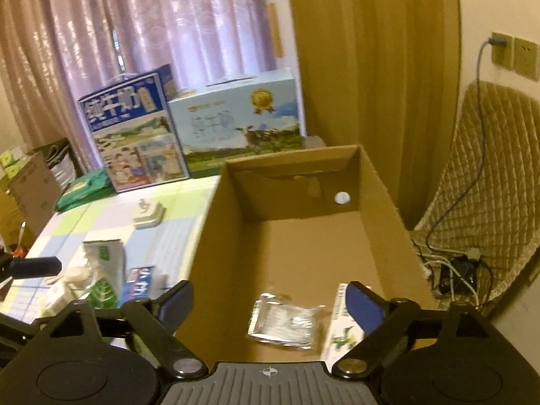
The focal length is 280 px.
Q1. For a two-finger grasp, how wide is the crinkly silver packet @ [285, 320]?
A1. 8.1 centimetres.

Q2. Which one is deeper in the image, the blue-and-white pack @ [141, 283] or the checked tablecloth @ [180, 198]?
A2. The checked tablecloth.

